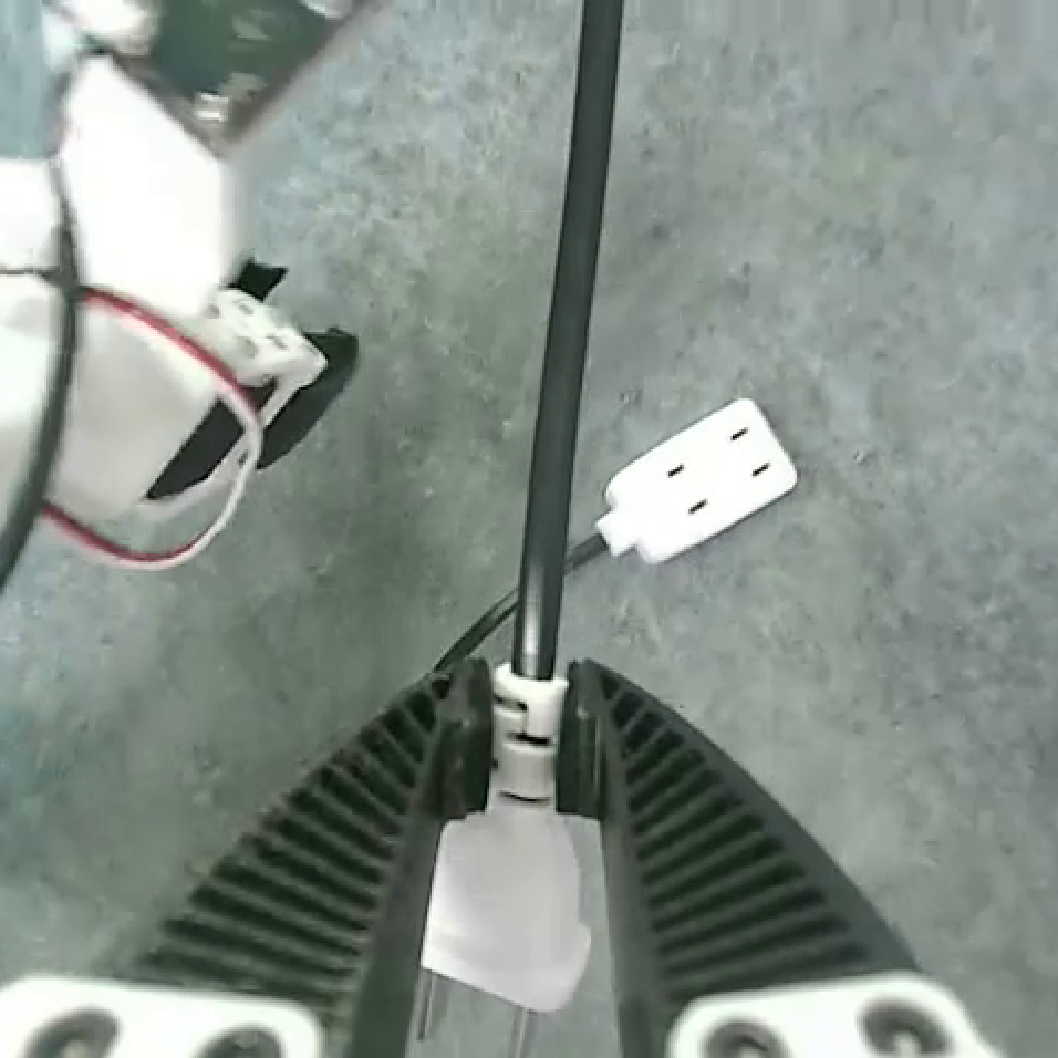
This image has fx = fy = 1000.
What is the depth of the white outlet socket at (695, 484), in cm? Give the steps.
Actual size ≈ 5.7 cm
Endpoints: (603, 539), (776, 437)
Size in pixels = √((776 − 603)² + (539 − 437)²) = 201 px
Depth = focal length × actual size ÷ size in pixels = 1000 × 5.7 ÷ 201 = 28.4 cm
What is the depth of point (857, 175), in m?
0.315
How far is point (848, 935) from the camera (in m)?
0.083
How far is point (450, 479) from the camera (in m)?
0.299
